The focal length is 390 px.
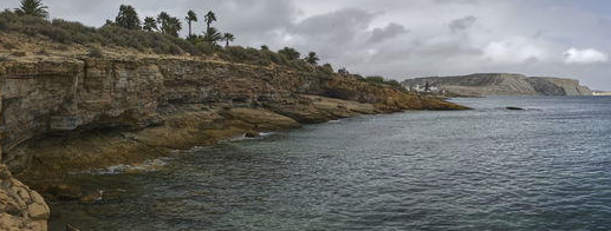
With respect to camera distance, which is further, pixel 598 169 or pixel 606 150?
pixel 606 150

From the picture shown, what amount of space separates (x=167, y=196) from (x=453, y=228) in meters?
10.6

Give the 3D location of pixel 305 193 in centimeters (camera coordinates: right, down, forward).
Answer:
(-3, 326, 1625)

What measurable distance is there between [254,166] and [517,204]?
1252cm

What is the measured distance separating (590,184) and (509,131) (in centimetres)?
2439

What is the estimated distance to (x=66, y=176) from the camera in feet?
58.7

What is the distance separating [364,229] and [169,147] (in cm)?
1771

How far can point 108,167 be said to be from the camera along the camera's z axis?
795 inches

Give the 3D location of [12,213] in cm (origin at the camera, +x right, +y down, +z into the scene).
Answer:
(-671, 226, 864)

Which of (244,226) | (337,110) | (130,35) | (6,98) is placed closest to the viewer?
(244,226)

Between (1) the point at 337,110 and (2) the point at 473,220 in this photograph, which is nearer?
(2) the point at 473,220

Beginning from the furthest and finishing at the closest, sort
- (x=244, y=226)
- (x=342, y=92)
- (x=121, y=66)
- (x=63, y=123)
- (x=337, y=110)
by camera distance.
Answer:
(x=342, y=92)
(x=337, y=110)
(x=121, y=66)
(x=63, y=123)
(x=244, y=226)

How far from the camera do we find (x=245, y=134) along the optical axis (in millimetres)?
34988

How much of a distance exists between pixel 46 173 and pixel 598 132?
43.9 metres

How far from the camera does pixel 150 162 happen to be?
22059 mm

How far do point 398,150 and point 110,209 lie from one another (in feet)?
64.4

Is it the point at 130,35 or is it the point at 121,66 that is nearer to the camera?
the point at 121,66

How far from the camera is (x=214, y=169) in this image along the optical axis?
67.6 feet

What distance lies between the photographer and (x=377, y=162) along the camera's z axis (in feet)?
76.9

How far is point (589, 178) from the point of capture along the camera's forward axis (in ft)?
60.4

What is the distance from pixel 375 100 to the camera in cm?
7235

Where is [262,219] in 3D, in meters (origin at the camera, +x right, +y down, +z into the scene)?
(-1.43, 3.47, 12.94)

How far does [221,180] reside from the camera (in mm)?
18087
